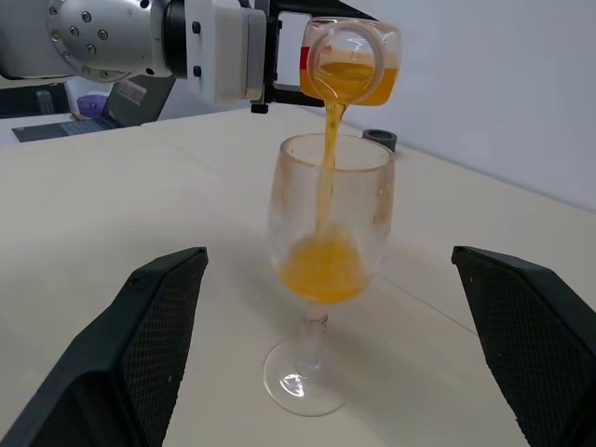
- distance camera the spot at pixel [154, 321]
- About 68 millimeters
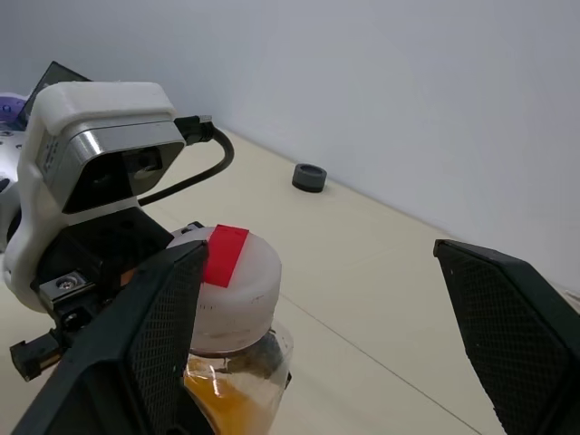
- distance camera the spot at pixel [217, 336]
- About 122 millimeters
